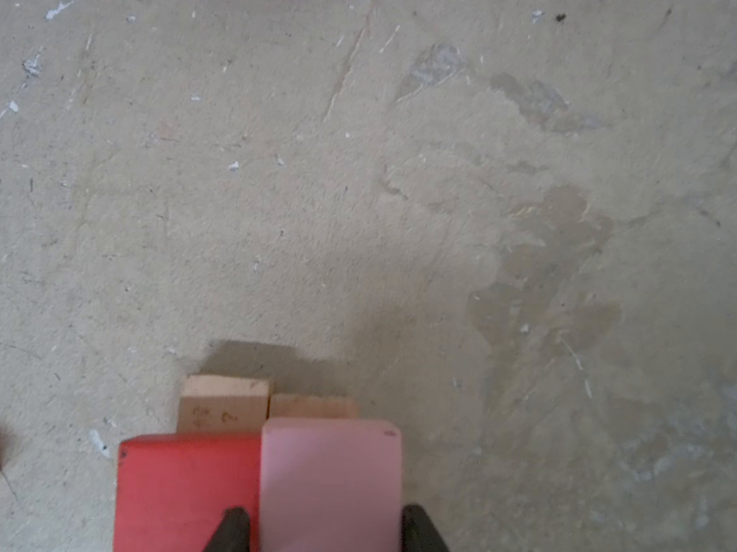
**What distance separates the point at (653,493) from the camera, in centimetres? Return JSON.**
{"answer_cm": 14.3}

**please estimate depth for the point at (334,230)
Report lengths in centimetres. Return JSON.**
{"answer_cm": 14.5}

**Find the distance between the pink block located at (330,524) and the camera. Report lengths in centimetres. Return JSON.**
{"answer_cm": 7.6}

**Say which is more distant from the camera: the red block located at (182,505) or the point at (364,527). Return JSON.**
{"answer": "red block located at (182,505)"}

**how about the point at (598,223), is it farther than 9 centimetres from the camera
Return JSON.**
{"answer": true}

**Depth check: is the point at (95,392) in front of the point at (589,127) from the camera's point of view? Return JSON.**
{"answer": true}

